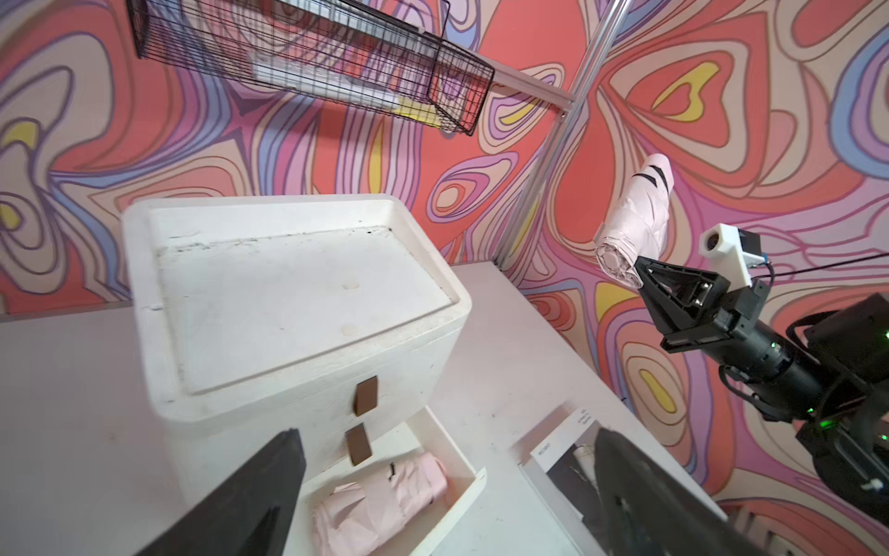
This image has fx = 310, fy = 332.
* **the pink fabric at [368, 510] lateral side vs the fingertips:** left
* **depth at the pink fabric at [368, 510]:** 0.346 metres
